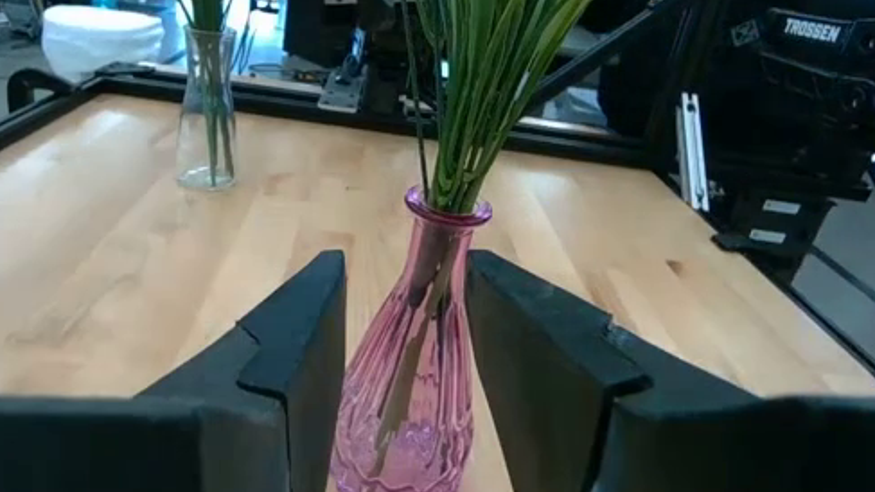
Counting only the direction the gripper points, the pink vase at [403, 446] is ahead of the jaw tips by 10.3 centimetres.
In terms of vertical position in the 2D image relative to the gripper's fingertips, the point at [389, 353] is further down.
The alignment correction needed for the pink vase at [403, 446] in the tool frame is 1.1 centimetres right and 13.8 centimetres down.
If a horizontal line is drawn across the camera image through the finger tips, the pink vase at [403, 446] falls below it.
